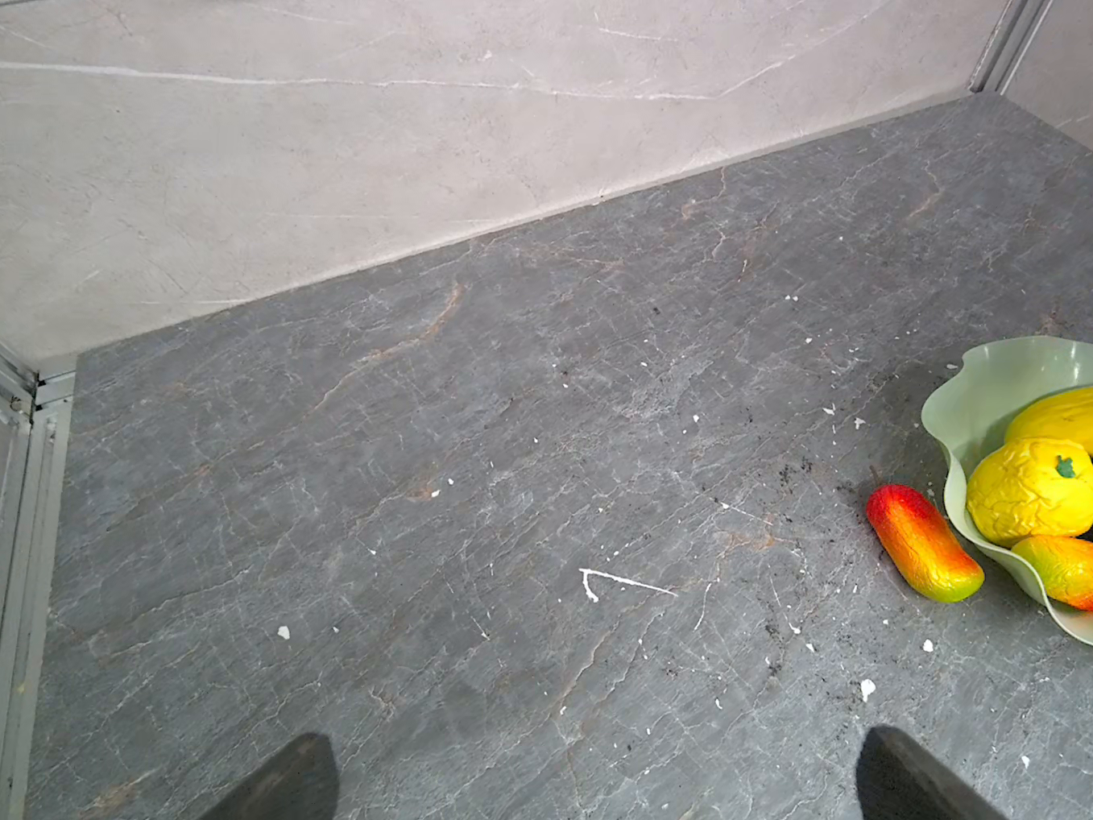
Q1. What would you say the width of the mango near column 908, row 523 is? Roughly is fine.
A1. 0.04m

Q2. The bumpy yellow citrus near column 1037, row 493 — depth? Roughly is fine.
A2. 0.35m

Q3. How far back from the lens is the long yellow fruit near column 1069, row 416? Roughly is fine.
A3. 0.37m

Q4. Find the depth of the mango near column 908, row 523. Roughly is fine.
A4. 0.37m

